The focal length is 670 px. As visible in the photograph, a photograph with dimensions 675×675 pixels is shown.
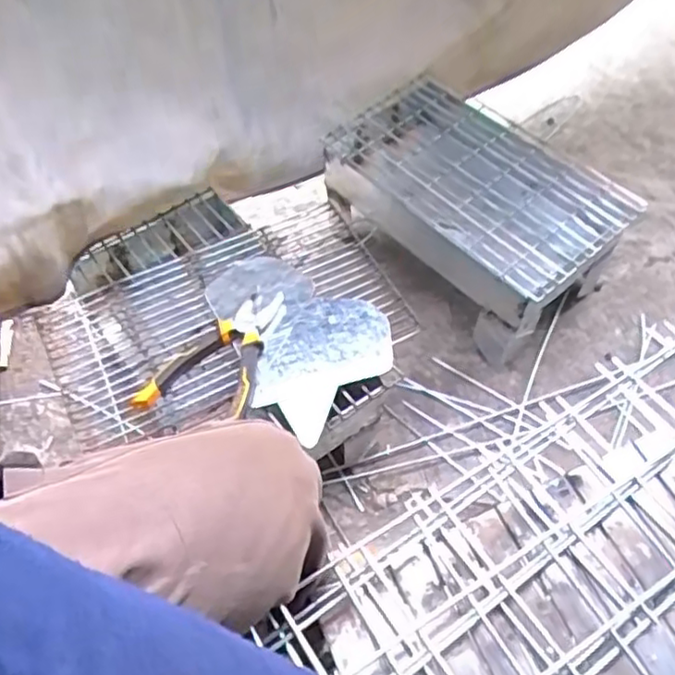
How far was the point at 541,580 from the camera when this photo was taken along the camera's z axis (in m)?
0.396

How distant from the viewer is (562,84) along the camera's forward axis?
4.452 feet

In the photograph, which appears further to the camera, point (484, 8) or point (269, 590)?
point (484, 8)

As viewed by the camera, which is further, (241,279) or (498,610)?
(241,279)

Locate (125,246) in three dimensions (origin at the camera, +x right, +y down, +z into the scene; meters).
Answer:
(-0.265, -0.114, 0.838)

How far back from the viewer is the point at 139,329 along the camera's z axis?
2.477 ft

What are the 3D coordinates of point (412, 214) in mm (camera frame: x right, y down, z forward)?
(101, -166, 902)

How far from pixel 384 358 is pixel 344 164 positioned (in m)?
0.321

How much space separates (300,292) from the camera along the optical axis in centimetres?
76.4

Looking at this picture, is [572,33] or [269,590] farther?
[572,33]

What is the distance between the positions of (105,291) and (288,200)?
0.436 m

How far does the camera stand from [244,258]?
80.4 cm

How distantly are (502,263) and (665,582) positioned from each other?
1.663 feet

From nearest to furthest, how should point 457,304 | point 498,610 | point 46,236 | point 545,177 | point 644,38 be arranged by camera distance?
point 498,610 → point 46,236 → point 545,177 → point 457,304 → point 644,38

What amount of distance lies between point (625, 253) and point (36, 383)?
0.874 meters

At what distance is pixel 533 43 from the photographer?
1105 mm

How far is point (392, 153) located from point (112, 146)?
43.1cm

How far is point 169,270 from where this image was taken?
0.808 m

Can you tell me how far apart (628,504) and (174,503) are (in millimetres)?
277

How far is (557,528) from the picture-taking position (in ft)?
1.299

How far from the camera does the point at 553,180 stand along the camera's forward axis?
34.67 inches

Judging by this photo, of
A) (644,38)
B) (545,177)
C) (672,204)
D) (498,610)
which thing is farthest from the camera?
(644,38)

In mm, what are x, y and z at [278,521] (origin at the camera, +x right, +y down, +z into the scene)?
(-28, 88, 321)
